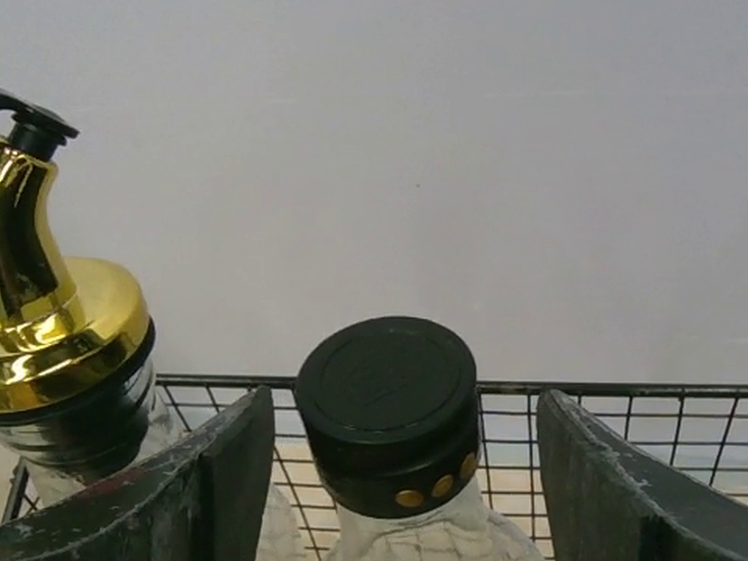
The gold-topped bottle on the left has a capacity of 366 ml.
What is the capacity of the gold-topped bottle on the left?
The gold-topped bottle has a capacity of 366 ml.

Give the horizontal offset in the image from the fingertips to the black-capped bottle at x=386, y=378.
0.1 inches to the left

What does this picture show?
Two gripper jaws reach towards a clear bottle with a black cap, with a gold-topped bottle to its left, black wire mesh around them and a plain pale grey surface behind.

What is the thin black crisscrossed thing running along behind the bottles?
It is a wire mesh, apparently the side of a rack or basket.

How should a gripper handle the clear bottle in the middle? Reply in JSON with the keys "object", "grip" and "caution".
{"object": "clear bottle with a black cap", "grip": "close the jaws evenly around the cap or neck and lift straight up", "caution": "use moderate force, as the clear body may be breakable, and avoid knocking the neighbouring bottle"}

